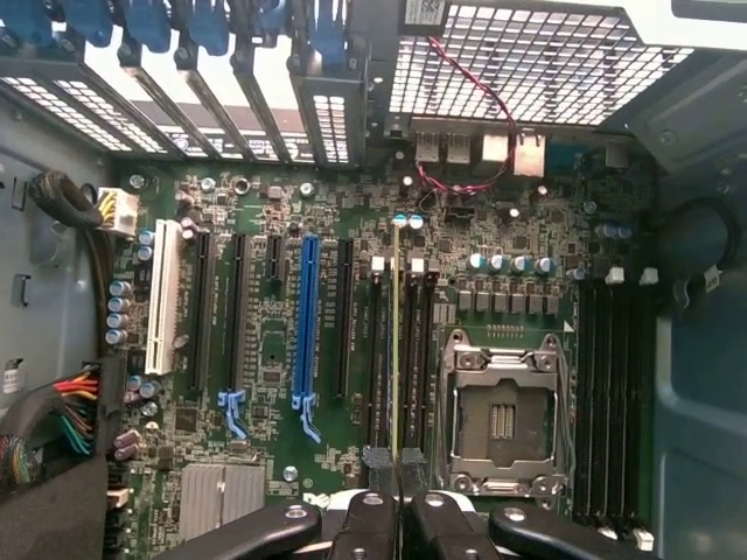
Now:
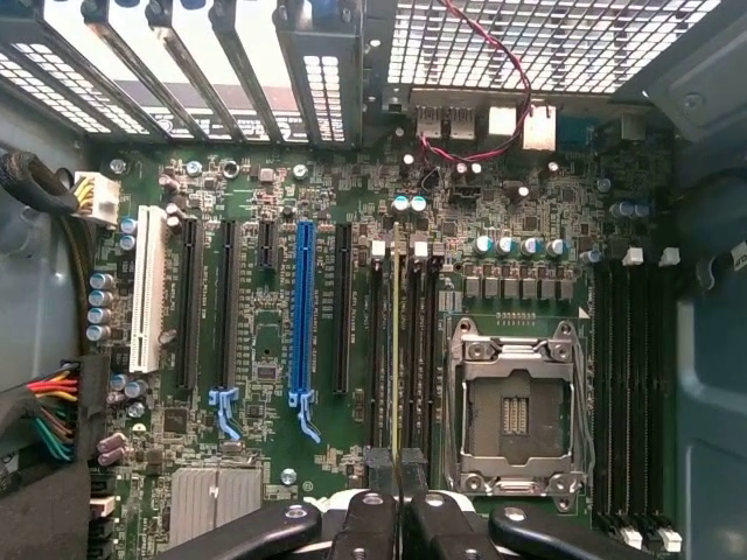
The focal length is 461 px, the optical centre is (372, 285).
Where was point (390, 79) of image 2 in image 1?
[392, 109]
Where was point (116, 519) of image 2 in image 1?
[129, 510]
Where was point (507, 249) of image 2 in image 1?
[498, 265]
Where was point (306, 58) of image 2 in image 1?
[315, 97]
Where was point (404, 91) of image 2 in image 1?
[404, 119]
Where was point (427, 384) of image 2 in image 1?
[421, 390]
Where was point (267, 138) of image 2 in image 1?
[276, 158]
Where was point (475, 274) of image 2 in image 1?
[468, 289]
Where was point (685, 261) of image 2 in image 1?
[664, 281]
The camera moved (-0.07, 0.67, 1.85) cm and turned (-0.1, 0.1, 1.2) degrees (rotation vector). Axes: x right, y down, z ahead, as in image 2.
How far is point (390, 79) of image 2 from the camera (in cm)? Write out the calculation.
In image 1: (392, 109)
Lens distortion: small
Without the rotation = (392, 109) rotated by (0.1, -0.1, -1.2) degrees = (388, 108)
Disparity in y = 108 - 79 = 29 px
Pixels from centre = 108 - 285 = -177 px
Depth = (focal length * move down - pixels from centre * move ahead) / disparity = (461 * 0.67 - (-177) * 1.85) / 29 = (308.87 - (-327.45)) / 29 = 636.32 / 29 = 21.9 cm
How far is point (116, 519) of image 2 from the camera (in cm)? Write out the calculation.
In image 1: (129, 510)
Lens distortion: small
Without the rotation = (129, 510) rotated by (0.1, -0.1, -1.2) degrees = (133, 514)
Disparity in x = 133 - 116 = 17 px
Pixels from centre = 133 - 372 = -239 px
Depth = (focal length * move right - pixels from centre * move ahead) / disparity = (461 * (-0.07) - (-239) * 1.85) / 17 = (-32.27 - (-442.15)) / 17 = 409.88 / 17 = 24.1 cm
